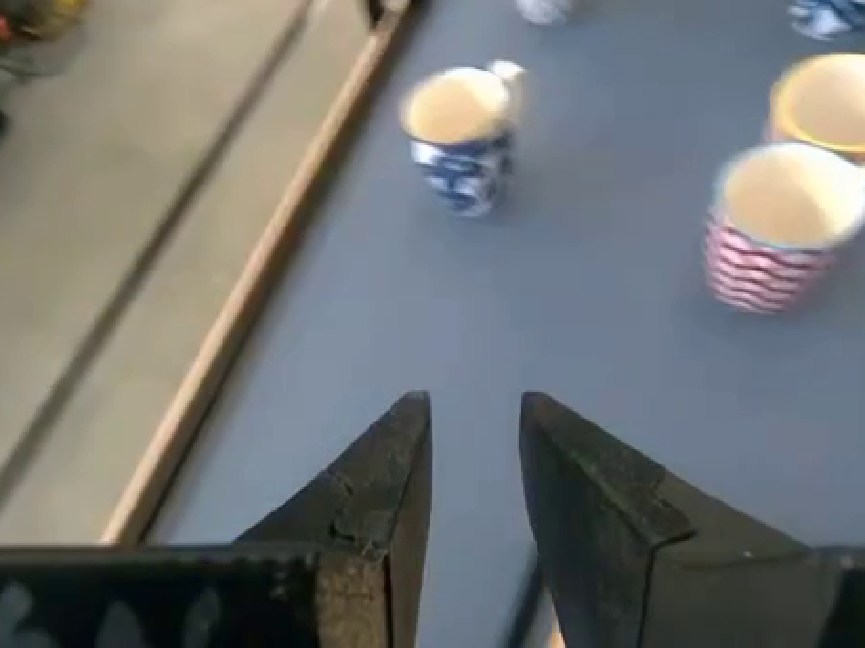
Q: Sliding the blue-flowered mug seen at (463, 106) away from the red-and-white patterned coffee mug seen at (793, 205)? Push it left or right, as the camera sees it?
A: left
Q: If this photo were mirrored top-to-bottom, would the red-and-white patterned coffee mug seen at (793, 205) appear on the left or right of the blue-flowered mug seen at (463, 106)?
A: right
